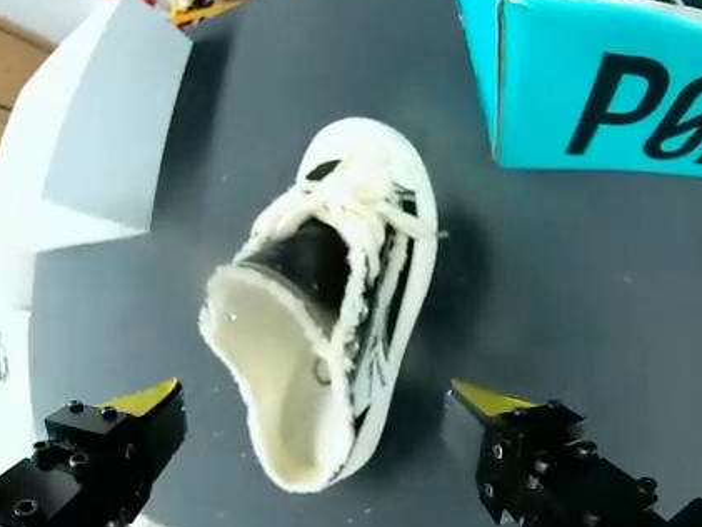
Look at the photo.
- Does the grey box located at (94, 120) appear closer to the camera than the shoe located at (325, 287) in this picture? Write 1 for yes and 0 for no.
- 0
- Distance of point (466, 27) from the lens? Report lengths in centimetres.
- 23.4 centimetres.
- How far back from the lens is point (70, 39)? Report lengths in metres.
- 0.313 metres.
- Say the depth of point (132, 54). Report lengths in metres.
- 0.301 metres.
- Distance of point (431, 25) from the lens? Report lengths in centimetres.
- 27.4 centimetres.
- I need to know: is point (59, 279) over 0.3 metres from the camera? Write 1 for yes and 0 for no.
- 1
